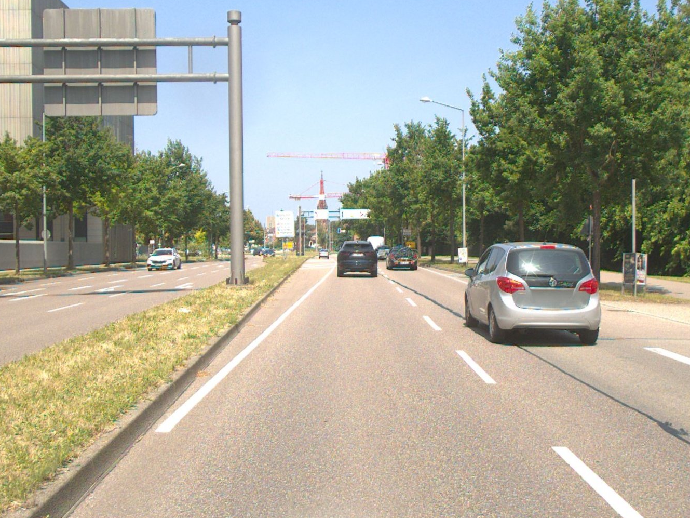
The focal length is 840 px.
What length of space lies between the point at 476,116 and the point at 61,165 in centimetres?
2917

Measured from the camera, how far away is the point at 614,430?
7126 millimetres

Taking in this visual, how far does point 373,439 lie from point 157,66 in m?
20.1

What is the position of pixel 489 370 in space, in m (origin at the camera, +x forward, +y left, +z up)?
(10.49, -1.81, -1.33)

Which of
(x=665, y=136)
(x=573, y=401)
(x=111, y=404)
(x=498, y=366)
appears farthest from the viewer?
(x=665, y=136)

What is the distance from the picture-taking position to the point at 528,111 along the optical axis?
26.0 meters

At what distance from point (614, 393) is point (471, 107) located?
29130 mm

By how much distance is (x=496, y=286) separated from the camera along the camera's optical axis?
13.5 metres

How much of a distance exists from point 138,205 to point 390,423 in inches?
2570

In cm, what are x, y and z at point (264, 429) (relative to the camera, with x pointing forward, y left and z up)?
(702, 67, -136)

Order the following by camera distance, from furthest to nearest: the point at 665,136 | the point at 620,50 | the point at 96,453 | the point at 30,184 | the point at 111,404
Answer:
the point at 30,184
the point at 620,50
the point at 665,136
the point at 111,404
the point at 96,453

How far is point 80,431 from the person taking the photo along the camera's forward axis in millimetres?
5850

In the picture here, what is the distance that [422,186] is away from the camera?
189 feet

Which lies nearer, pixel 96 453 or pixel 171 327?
pixel 96 453

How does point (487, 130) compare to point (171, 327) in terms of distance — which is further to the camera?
point (487, 130)

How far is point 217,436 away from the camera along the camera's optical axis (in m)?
6.81

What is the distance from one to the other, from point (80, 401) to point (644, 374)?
6.65 m

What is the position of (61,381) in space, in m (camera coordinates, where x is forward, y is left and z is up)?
(7.87, 2.65, -1.09)

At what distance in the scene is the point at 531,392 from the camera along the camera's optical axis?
8869 millimetres

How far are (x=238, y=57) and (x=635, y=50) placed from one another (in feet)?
38.2

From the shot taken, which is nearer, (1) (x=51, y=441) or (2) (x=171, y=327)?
(1) (x=51, y=441)

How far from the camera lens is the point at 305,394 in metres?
8.77

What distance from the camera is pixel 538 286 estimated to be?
1261cm
